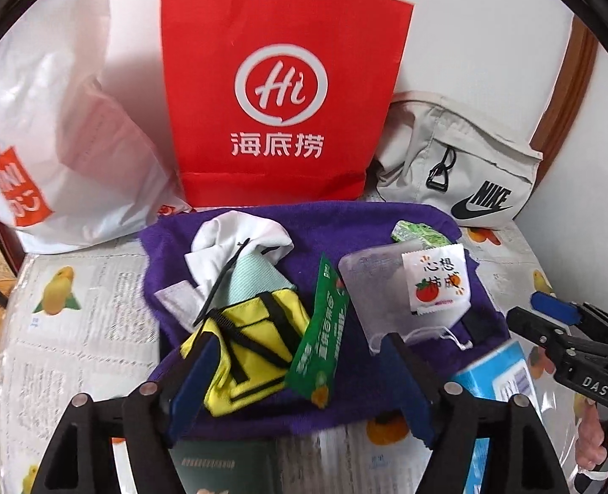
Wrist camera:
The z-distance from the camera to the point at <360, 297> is 10 inches.
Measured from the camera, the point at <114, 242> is 10 inches away.
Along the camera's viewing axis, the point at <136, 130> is 8 inches out.
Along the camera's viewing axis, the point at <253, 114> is 9 inches out.
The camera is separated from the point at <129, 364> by 7 inches.
